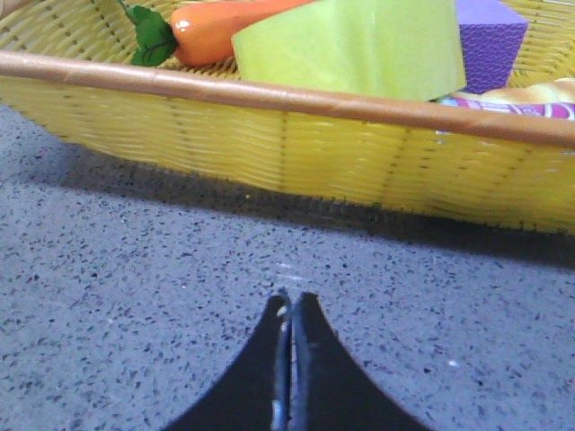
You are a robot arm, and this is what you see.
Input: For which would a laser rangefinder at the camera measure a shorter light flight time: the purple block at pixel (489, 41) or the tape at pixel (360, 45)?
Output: The tape
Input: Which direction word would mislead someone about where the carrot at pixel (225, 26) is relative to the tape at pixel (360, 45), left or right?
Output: Right
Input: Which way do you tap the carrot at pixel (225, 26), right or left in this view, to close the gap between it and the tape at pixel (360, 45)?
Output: Right
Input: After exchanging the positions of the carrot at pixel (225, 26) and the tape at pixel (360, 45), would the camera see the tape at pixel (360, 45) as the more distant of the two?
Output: Yes
